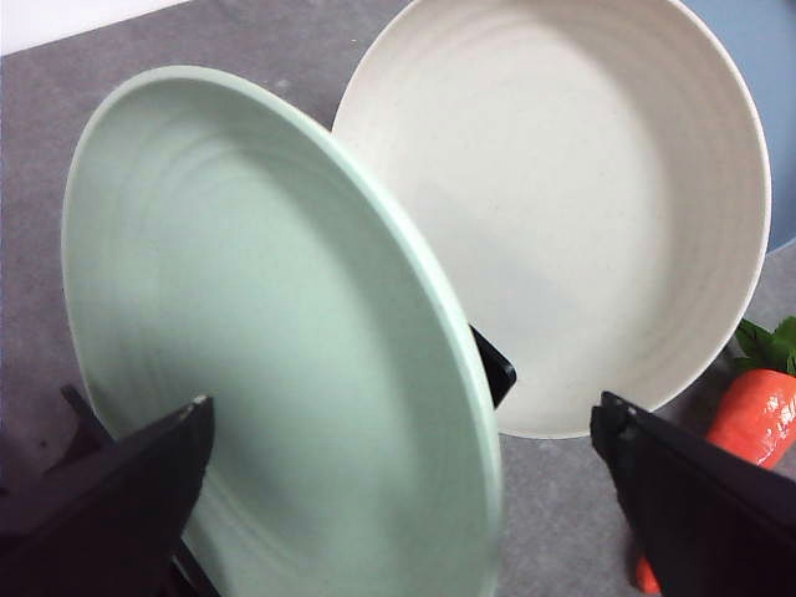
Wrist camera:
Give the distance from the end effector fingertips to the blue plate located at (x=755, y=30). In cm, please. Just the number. 31.7
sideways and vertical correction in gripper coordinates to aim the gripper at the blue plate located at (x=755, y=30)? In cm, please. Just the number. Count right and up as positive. (19.3, 10.2)
